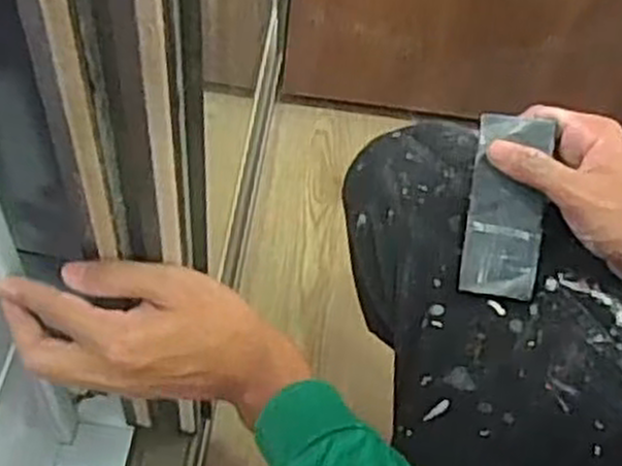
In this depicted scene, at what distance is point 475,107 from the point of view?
1.044 metres

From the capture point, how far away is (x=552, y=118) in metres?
0.530

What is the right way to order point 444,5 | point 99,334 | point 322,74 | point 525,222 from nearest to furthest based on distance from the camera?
point 99,334 → point 525,222 → point 444,5 → point 322,74

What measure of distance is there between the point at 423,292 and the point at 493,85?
0.533 m

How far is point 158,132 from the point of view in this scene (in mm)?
385

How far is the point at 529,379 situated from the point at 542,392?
0.40 inches

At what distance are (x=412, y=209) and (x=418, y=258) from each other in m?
0.036

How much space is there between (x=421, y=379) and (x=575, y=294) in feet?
0.364

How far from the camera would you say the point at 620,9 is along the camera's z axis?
0.909m

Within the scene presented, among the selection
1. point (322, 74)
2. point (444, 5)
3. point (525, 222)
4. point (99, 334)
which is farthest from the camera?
point (322, 74)

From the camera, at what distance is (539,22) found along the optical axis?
936 millimetres

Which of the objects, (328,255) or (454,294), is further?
(328,255)

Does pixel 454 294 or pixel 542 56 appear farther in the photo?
pixel 542 56

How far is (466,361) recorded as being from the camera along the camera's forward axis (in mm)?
524

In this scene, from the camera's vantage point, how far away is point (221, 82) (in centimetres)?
106.2

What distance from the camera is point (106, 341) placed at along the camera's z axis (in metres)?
0.451

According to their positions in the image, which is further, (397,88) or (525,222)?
(397,88)

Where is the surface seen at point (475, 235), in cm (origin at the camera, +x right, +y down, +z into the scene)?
(10.6, 0.2, 54.1)

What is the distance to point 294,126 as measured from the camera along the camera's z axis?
3.562 ft

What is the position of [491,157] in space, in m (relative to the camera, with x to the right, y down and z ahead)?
(0.115, -0.048, 0.532)

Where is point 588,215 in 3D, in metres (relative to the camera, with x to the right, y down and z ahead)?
(0.164, -0.010, 0.497)

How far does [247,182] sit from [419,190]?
1.377ft

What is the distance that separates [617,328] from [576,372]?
4.0 cm
